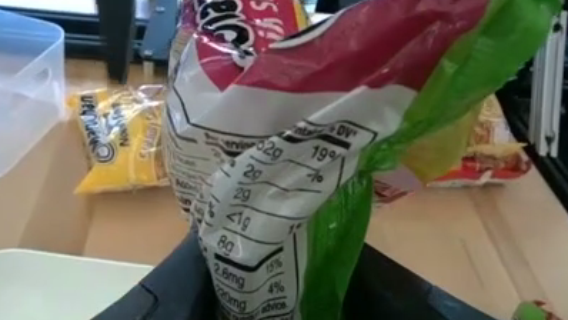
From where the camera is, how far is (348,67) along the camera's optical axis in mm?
64

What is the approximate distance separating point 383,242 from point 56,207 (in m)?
0.26

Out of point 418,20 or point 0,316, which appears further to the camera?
point 0,316

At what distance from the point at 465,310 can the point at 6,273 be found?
226 millimetres

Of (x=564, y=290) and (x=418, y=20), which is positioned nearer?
(x=418, y=20)

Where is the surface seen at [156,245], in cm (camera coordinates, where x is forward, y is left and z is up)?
(33.9, 9.7, -6.4)

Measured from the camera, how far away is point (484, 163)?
0.44 meters

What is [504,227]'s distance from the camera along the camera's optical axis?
428 mm

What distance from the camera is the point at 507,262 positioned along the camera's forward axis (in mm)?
400

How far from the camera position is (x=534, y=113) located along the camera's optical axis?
530 millimetres

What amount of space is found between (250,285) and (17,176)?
0.36 metres

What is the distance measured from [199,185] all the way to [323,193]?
0.97 inches

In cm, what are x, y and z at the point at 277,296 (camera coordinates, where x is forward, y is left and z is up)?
(7.3, 0.1, -2.2)

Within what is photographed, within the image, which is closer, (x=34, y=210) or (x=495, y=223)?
(x=34, y=210)

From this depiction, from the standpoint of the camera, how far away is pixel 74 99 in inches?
15.61

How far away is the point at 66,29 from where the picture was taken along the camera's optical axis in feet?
1.69

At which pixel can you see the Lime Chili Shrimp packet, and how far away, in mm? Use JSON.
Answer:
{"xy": [313, 116], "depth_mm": 64}

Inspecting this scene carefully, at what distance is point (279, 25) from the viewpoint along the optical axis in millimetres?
92
